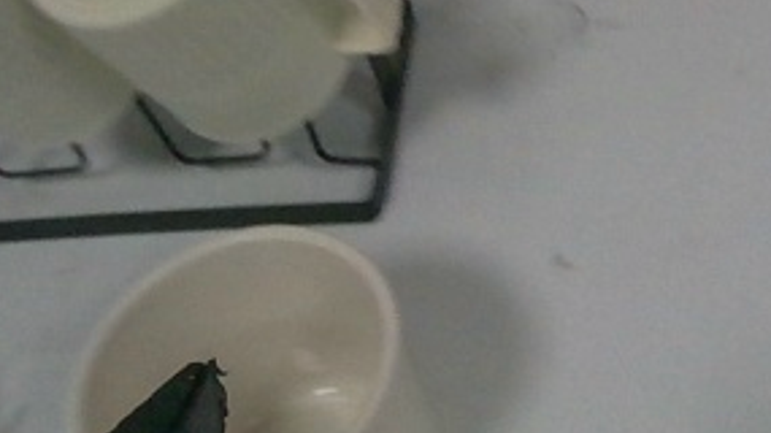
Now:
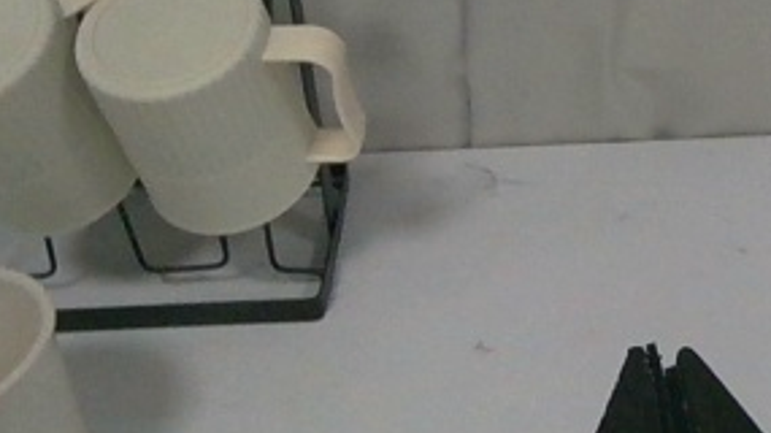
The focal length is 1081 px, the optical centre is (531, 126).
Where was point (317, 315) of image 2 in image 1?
[373, 215]
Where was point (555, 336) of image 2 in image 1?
[650, 246]
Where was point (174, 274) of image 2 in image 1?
[216, 164]
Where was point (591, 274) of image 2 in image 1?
[697, 157]
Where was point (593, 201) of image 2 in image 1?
[705, 51]
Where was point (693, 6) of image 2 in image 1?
out of view
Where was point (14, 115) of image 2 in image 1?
out of view
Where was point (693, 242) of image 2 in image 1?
out of view
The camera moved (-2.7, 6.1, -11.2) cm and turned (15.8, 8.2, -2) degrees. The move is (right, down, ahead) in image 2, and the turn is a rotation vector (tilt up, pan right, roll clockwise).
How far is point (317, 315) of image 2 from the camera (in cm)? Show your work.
Same point in image 1: (373, 215)
Lens distortion: small
With the camera's turn undone = (373, 215) rotated by (-15.8, -8.2, 2) degrees = (185, 530)
Disparity in y = 530 - 315 = 215 px
Pixels from centre = 530 - 126 = 404 px
Depth = (focal length * move down - pixels from centre * move ahead) / disparity = (1081 * 6.1 - 404 * (-11.2)) / 215 = (6594.1 - (-4524.8)) / 215 = 11118.9 / 215 = 51.7 cm
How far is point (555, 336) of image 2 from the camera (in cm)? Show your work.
Same point in image 1: (650, 246)
Lens distortion: small
With the camera's turn undone = (650, 246) rotated by (-15.8, -8.2, 2) degrees = (487, 566)
Disparity in y = 566 - 336 = 230 px
Pixels from centre = 566 - 126 = 440 px
Depth = (focal length * move down - pixels from centre * move ahead) / disparity = (1081 * 6.1 - 440 * (-11.2)) / 230 = (6594.1 - (-4928)) / 230 = 11522.1 / 230 = 50.1 cm
